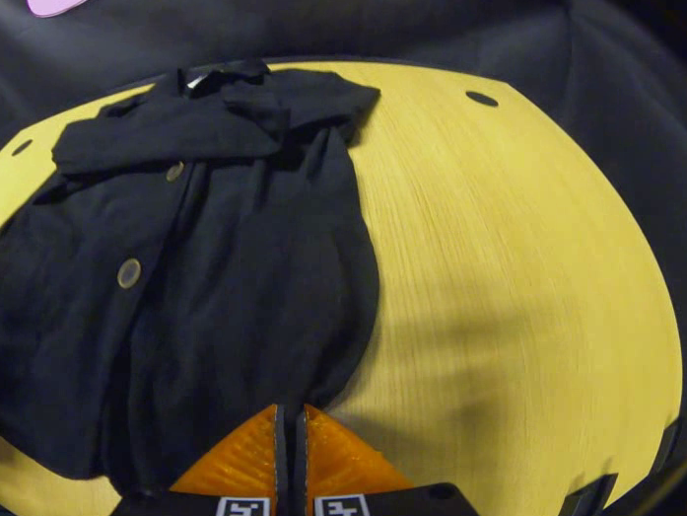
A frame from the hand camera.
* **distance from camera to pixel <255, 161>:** 10.7 inches
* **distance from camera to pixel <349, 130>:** 12.3 inches
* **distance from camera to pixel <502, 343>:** 7.6 inches
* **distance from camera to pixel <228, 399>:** 6.1 inches
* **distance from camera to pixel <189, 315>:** 7.2 inches
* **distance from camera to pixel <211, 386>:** 6.2 inches
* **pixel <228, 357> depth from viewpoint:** 6.7 inches
